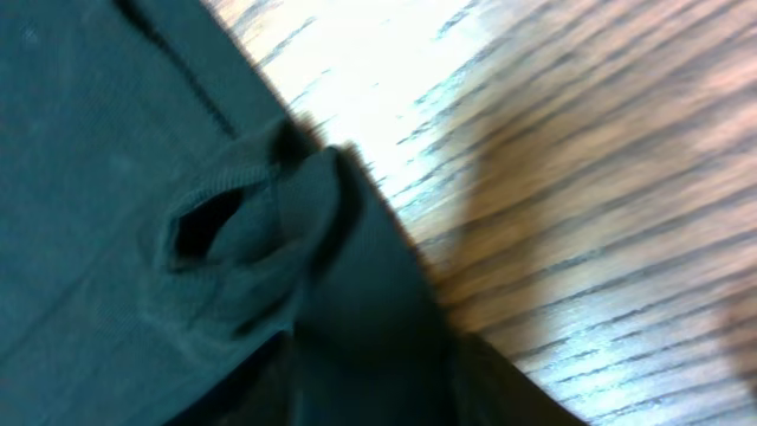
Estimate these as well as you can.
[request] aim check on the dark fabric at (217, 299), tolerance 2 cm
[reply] No
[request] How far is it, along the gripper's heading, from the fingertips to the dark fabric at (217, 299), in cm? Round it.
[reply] 1 cm
